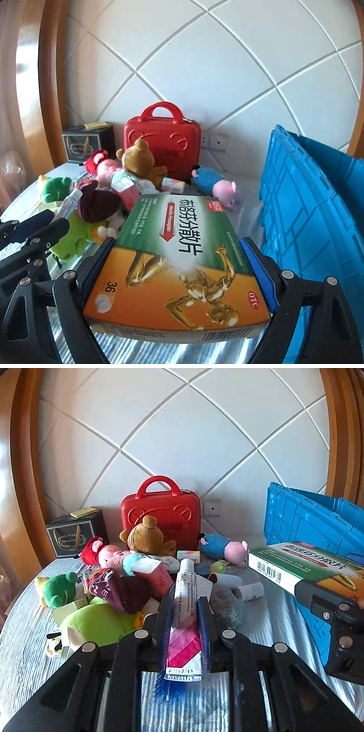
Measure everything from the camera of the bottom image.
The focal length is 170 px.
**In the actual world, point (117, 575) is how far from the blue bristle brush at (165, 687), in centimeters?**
24.5

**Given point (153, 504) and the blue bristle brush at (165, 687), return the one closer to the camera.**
blue bristle brush at (165, 687)

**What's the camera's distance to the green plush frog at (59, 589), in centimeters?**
38.1

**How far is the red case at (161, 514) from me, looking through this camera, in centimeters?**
57.0

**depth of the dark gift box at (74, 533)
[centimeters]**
60.9

